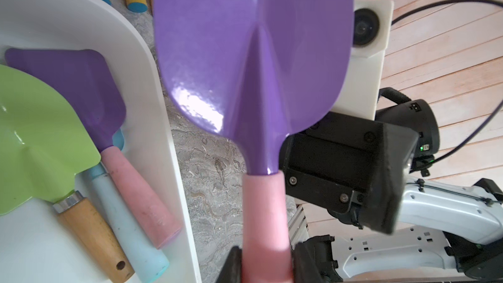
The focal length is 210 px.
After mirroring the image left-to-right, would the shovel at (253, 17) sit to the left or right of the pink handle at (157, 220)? left
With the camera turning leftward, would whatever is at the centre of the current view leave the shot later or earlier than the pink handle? earlier
